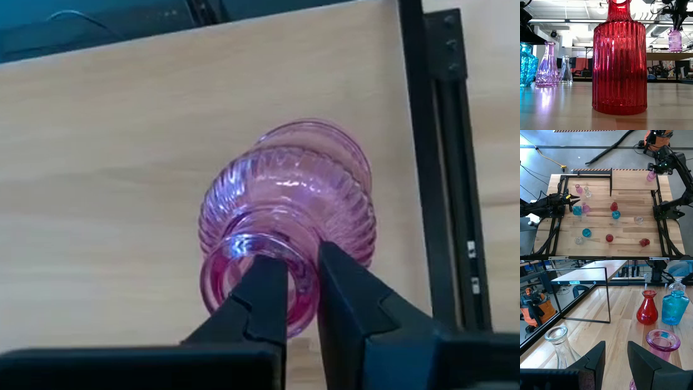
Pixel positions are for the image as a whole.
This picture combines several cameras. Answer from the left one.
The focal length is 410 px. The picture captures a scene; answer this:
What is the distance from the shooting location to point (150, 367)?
3.5 cm

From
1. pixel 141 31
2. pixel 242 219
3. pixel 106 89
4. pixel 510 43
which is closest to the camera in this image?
pixel 242 219

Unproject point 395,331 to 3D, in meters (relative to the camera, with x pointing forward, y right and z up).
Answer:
(0.062, 0.021, -0.021)

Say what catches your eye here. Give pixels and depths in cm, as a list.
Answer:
- pink vase [290, 211]: 11.5 cm

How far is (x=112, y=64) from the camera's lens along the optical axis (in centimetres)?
25.5

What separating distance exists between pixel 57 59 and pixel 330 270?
24.9cm

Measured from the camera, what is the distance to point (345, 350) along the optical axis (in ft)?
0.229

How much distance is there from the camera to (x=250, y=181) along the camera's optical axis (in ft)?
0.410

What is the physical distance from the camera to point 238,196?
12.3 centimetres

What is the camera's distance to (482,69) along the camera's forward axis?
362mm

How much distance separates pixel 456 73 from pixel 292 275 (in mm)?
322

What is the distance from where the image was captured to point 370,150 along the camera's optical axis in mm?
239

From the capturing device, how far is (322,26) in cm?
23.7

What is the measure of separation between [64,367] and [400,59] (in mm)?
239

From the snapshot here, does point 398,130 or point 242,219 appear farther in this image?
point 398,130

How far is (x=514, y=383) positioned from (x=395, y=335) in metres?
0.025

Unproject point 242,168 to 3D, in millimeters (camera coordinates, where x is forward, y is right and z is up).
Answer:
(129, -5, 8)

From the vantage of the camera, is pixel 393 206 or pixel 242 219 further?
pixel 393 206
